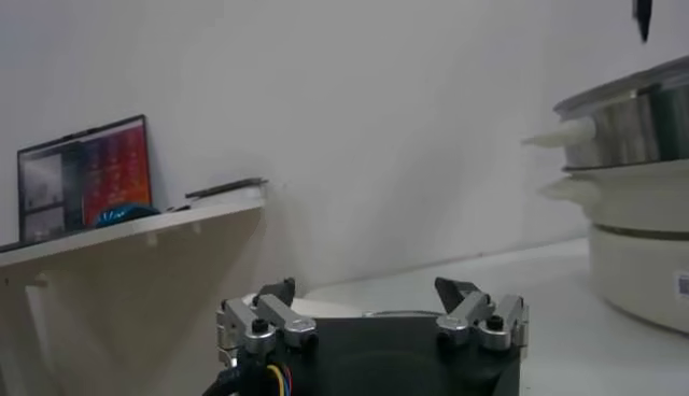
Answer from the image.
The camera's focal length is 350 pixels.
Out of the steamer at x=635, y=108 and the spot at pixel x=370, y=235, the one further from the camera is the spot at pixel x=370, y=235.
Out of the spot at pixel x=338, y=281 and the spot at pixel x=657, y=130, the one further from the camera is the spot at pixel x=338, y=281.
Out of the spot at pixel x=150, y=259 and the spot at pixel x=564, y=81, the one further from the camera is the spot at pixel x=150, y=259.
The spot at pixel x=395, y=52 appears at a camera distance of 69 cm.
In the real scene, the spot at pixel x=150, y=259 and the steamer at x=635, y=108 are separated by 93 cm, point to point.
